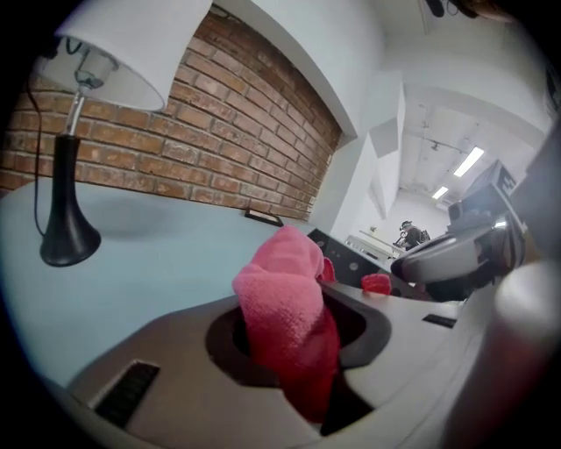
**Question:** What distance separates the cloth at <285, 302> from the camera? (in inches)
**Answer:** 3.1

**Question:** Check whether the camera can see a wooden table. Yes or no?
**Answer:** No

